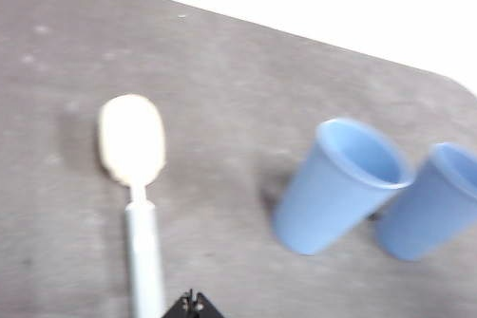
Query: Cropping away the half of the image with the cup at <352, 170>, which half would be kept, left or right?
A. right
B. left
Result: B. left
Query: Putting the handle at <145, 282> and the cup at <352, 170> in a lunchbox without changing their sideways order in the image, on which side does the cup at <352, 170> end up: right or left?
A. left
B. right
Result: B. right
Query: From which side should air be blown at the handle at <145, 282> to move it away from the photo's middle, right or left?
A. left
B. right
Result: B. right
